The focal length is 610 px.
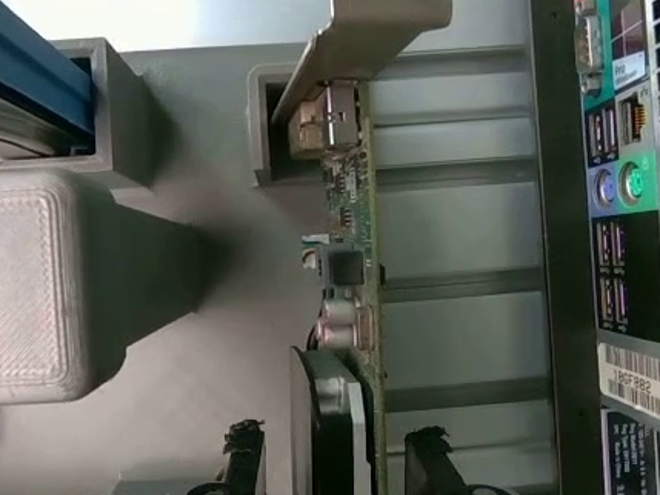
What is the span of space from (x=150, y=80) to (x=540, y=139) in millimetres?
134

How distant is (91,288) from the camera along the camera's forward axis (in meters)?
0.074

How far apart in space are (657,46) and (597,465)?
0.435ft

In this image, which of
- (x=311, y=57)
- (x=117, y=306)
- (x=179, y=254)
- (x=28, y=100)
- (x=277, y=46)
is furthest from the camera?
(x=277, y=46)

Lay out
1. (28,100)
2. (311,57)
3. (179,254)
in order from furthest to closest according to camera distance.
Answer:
1. (179,254)
2. (28,100)
3. (311,57)

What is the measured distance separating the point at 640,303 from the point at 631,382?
0.083ft

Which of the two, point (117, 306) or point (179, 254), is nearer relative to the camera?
point (117, 306)

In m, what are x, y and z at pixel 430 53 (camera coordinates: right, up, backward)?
(0.035, 0.069, -0.219)

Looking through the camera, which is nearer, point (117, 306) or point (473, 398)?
point (117, 306)

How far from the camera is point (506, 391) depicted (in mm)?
218

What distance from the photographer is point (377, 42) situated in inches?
4.09

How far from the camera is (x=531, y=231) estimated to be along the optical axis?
219 mm

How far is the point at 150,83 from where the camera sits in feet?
0.689

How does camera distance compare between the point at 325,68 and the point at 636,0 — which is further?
the point at 636,0

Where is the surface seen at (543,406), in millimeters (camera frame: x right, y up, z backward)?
(77, -57, -218)

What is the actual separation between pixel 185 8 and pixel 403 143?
0.299 feet

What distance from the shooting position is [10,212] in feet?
0.225

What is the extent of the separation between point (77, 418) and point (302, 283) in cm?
9.2

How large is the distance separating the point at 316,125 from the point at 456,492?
92 millimetres

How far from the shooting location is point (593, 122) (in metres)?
0.196

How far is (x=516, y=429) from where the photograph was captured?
218 millimetres

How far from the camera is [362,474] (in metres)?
0.135

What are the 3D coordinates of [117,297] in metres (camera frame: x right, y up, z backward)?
(-0.030, -0.007, -0.083)
